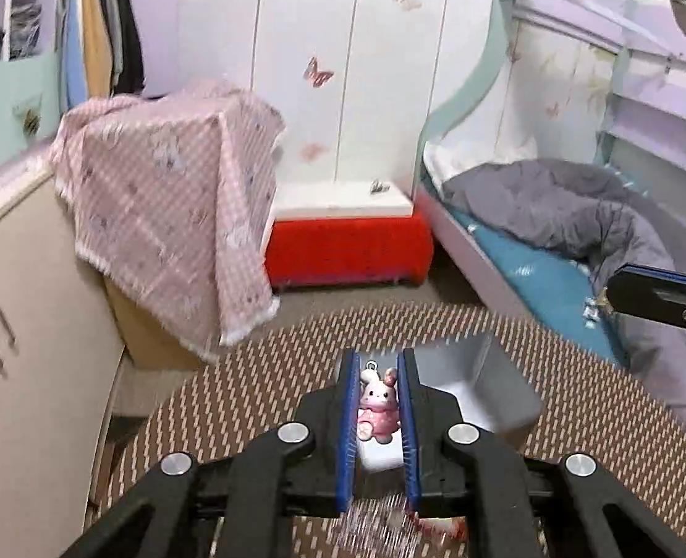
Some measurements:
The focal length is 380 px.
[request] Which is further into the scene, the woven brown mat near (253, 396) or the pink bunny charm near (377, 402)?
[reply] woven brown mat
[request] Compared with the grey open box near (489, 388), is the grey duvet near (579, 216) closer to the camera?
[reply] Nope
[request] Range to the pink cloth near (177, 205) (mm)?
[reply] 890
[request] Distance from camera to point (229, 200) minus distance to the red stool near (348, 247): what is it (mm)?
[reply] -630
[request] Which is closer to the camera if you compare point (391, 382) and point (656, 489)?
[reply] point (391, 382)
